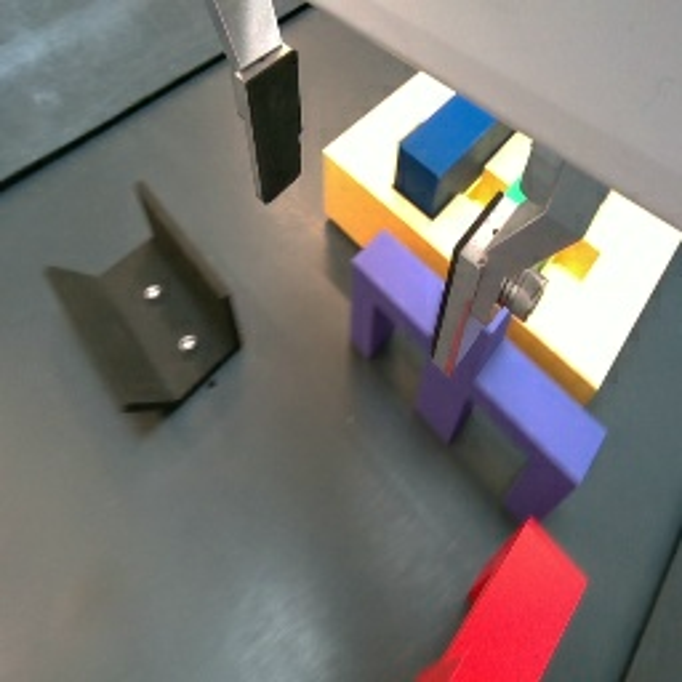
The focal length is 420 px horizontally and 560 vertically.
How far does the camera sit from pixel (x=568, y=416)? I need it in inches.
8.5 inches
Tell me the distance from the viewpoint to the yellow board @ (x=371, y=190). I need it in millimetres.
310 millimetres
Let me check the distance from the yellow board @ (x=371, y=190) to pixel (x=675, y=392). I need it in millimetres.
246 millimetres
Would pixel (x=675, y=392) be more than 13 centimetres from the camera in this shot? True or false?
true
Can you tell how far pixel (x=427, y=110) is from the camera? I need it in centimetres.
35.2 centimetres
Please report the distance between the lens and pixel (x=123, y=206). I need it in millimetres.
382 millimetres
